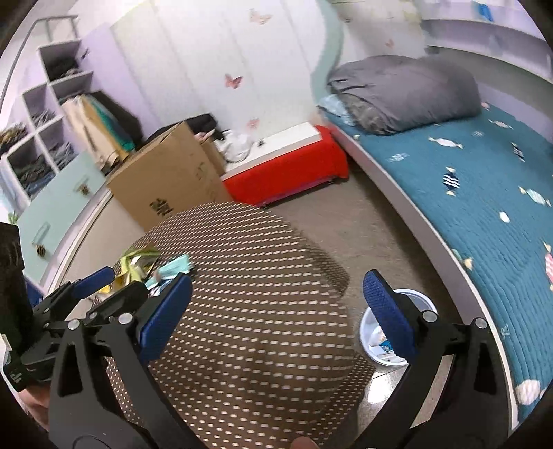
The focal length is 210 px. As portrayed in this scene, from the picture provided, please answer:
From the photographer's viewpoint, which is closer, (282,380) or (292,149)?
(282,380)

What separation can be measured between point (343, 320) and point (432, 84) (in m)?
1.157

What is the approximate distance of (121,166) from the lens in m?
0.983

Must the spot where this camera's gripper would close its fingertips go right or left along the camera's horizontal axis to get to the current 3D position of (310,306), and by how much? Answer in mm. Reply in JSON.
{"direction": "right", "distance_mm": 34}

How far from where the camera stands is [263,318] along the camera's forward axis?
21.7 centimetres

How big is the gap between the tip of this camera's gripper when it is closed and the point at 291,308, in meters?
0.109

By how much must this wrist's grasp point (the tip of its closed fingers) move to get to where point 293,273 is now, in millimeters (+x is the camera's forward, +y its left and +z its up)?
(118, -18, -35)

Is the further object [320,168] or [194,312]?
[320,168]

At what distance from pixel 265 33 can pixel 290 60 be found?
269 mm

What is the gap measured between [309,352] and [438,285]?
2.863ft

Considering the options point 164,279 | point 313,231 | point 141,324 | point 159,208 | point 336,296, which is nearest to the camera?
point 141,324

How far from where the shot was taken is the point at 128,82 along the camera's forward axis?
1006 mm

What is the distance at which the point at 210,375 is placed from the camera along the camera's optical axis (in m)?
0.179

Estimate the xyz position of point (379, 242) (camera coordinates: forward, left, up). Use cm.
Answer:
(99.9, -51.9, -15.1)

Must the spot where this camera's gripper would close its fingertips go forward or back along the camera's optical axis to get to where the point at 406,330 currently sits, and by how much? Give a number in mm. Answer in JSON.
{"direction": "back", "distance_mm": 65}

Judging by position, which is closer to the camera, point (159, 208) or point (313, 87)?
point (159, 208)

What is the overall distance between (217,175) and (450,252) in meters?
1.190

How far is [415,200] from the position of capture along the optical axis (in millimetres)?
594

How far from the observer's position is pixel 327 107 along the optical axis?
1.297 meters

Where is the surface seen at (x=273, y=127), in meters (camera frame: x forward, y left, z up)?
(1.475, 0.030, 0.628)

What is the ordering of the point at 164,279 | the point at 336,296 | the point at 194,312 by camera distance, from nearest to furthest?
the point at 336,296, the point at 194,312, the point at 164,279

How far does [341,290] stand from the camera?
466 mm

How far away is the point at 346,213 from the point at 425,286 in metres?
0.636

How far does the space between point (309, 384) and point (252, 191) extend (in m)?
1.276

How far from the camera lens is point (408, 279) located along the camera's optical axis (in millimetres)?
793

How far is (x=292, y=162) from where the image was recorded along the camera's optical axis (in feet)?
4.191

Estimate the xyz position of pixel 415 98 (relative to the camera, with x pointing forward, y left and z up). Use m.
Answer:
(0.751, -0.660, 0.550)
